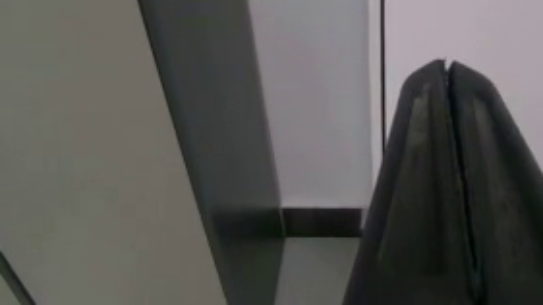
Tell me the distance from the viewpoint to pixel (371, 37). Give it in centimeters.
44.6 centimeters
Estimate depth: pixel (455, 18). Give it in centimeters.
42.0 centimeters
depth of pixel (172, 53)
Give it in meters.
0.495 meters
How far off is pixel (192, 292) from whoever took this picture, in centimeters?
71.3 centimeters
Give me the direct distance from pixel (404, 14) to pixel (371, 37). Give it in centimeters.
3.1 centimeters
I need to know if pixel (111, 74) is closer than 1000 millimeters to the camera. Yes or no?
Yes
